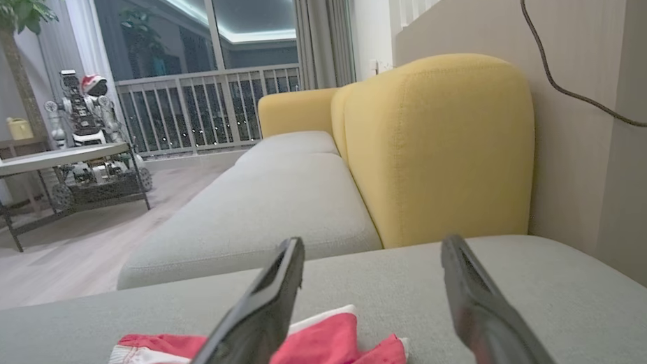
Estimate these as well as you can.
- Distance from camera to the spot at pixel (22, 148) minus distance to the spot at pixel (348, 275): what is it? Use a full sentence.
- Compared with the spot at pixel (348, 275), the spot at pixel (22, 148) is farther from the lens by 2.10 meters.
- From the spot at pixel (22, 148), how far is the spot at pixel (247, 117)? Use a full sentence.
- A straight line from the spot at pixel (22, 148) to the spot at pixel (247, 117) would be 1.75 meters long.
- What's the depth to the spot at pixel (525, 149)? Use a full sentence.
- Measured from the camera, the spot at pixel (525, 149) is 0.60 meters away.
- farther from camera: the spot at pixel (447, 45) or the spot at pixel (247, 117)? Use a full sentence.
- Checking the spot at pixel (447, 45) against the spot at pixel (247, 117), the farther from the camera turns out to be the spot at pixel (247, 117).
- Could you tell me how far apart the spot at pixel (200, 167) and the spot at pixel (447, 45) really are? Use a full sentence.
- The actual distance between the spot at pixel (200, 167) and the spot at pixel (447, 45) is close to 2.92 meters.
